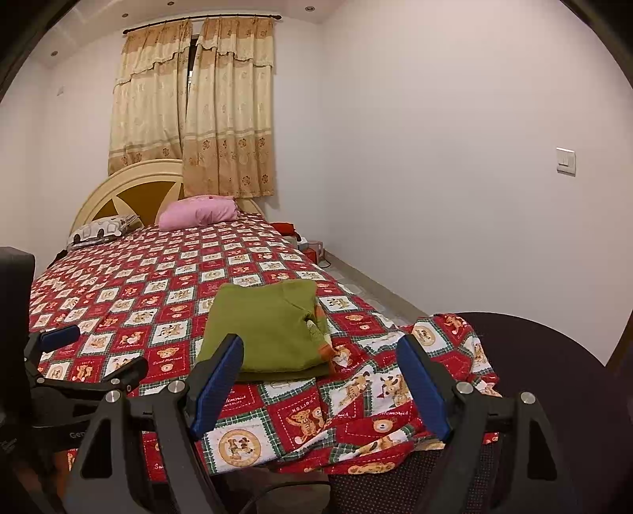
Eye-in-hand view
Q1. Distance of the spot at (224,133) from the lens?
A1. The depth is 1.65m.

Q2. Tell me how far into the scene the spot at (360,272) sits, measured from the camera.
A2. Roughly 1.91m from the viewpoint.

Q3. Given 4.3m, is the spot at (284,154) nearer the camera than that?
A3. Yes

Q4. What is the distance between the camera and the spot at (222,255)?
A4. Estimated at 0.86m.

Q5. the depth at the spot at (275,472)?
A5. Roughly 0.20m from the viewpoint.

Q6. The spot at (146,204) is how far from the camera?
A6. Roughly 1.57m from the viewpoint.

